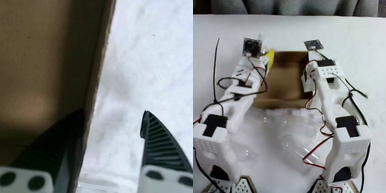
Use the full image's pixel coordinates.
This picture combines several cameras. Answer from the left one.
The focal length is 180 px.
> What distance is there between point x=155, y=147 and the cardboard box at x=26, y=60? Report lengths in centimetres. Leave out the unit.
10.3
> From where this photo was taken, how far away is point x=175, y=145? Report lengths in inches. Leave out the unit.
3.7
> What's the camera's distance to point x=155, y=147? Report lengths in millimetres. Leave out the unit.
94
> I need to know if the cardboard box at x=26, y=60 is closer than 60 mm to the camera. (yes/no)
No.
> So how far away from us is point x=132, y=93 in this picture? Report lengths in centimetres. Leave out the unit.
13.3
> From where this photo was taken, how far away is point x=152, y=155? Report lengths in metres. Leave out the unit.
0.089
